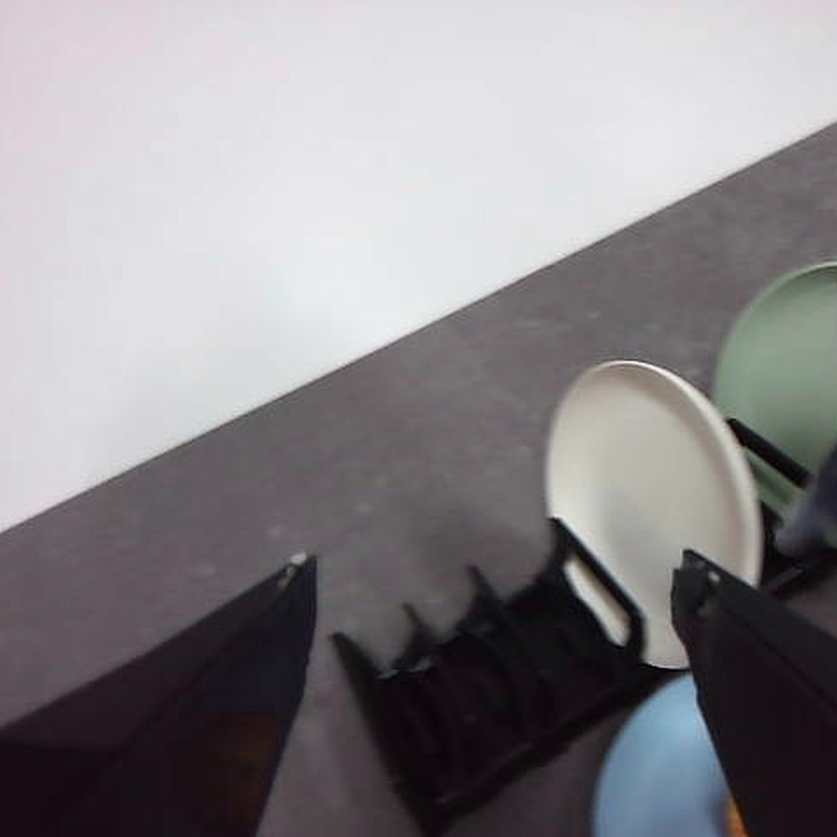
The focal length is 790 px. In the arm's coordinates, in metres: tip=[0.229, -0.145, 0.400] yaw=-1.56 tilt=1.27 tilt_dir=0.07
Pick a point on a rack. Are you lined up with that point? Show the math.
Rack: pixel (485, 700)
Going straight down, the gripper lands: below the picture
Gap right in the picture ≈ -0.086 m
Gap up in the picture ≈ 0.221 m
Picture right, in the arm's axes = (cos(yaw), sin(yaw)) = (cos(-1.56), sin(-1.56)) = (0.011, -1.000)
Picture up, in the arm's axes = (-sin(yaw), cos(yaw)) = (1.000, 0.011)
Move = gap right * picture right + gap up * picture up = -0.086 * (0.011, -1.000) + 0.221 * (1.000, 0.011) = (0.220, 0.088) m
New position = tip + move = (0.229, -0.145) + (0.220, 0.088) = (0.449, -0.057) m
Length of the move = sqrt(0.220^2 + 0.088^2) = 0.237 m
Lined up (within 0.02 m)? 0.237 >= 0.02, so no
